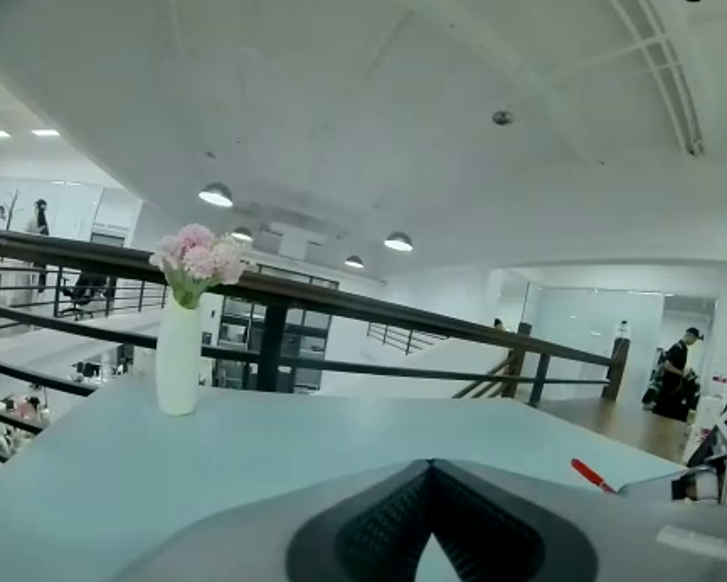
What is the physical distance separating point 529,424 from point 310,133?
460.4cm

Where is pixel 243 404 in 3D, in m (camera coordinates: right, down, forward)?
(-0.249, 0.215, 0.475)

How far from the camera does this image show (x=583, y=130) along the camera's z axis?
2127 millimetres

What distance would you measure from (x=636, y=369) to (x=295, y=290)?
16.591 feet

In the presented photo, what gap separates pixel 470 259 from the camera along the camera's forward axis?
4.34 meters

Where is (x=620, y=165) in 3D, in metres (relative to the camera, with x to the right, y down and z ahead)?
(3.009, -1.780, 2.104)

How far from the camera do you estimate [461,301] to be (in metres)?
4.75

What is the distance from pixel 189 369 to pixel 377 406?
0.42 metres

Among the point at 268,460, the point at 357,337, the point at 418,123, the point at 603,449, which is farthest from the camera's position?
the point at 357,337

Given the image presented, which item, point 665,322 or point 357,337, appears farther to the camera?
point 357,337

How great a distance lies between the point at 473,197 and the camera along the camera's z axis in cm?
452.6

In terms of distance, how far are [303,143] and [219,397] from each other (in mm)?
4628

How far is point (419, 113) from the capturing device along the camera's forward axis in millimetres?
3039

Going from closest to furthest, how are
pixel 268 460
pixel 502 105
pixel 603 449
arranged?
pixel 268 460, pixel 603 449, pixel 502 105

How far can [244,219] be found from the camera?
21.479 ft

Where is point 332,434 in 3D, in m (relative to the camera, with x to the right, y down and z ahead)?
(-0.065, 0.253, 0.418)

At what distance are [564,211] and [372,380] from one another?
331.6cm

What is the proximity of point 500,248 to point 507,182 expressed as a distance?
1.19 metres

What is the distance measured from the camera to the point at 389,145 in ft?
12.57

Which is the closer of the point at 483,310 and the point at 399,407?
the point at 399,407

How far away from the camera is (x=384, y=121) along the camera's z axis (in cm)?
336.9

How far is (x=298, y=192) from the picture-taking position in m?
5.90

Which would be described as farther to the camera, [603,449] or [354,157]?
[354,157]
